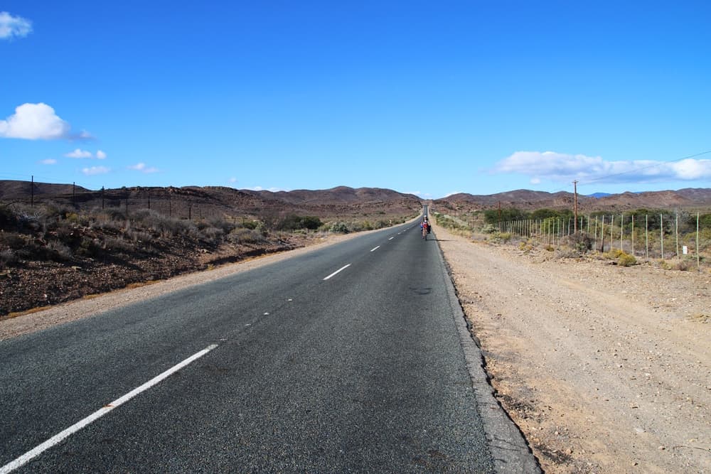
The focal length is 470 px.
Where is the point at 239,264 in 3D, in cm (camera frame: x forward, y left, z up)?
(2156, 525, -123)

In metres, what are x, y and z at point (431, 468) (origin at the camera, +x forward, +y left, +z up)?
(3.69, -0.59, -1.80)

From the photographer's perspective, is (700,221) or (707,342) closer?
(707,342)

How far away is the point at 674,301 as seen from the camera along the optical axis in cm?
1097

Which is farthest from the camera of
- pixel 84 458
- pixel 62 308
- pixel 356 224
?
pixel 356 224

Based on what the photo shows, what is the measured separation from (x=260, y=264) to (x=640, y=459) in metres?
17.9

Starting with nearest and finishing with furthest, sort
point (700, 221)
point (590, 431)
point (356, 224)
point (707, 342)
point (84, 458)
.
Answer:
point (84, 458)
point (590, 431)
point (707, 342)
point (700, 221)
point (356, 224)

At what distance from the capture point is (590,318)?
31.3 feet

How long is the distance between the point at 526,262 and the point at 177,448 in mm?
20164

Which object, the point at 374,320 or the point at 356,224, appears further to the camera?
the point at 356,224

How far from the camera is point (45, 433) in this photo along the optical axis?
4129mm

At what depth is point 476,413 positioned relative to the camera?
188 inches

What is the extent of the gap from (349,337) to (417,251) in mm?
19208

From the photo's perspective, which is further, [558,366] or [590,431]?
[558,366]

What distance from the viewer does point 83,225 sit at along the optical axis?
18.9m

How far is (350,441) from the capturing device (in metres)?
4.07

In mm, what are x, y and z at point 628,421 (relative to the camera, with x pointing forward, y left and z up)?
(4715, -2707, -1828)

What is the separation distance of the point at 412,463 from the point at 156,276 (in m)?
15.1

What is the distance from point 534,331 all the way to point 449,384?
11.9 ft

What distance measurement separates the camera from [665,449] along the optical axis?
4.12m

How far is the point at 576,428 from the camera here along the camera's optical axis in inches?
180

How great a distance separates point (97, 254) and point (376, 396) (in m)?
15.1

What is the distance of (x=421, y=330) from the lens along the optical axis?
8.18m
